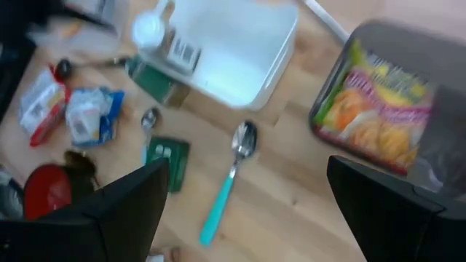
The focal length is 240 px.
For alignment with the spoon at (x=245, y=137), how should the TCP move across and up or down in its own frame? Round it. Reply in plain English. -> The alignment correction needed for the spoon at (x=245, y=137) in the gripper's frame is 1 cm to the right and 7 cm down.
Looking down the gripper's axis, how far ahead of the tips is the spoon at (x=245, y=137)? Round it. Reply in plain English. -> The along-axis distance from the fingertips to the spoon at (x=245, y=137) works out to 22 cm.
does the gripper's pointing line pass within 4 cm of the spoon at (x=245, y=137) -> no
